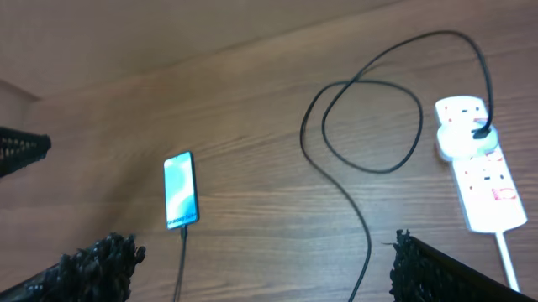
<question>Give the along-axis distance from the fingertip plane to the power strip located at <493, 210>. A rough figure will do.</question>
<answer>Around 9 inches forward.</answer>
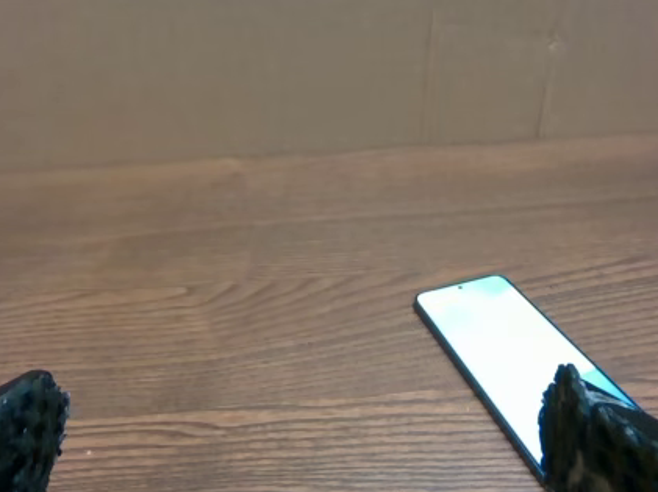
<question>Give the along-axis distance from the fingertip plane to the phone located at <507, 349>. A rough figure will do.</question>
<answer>Around 7 inches forward.</answer>
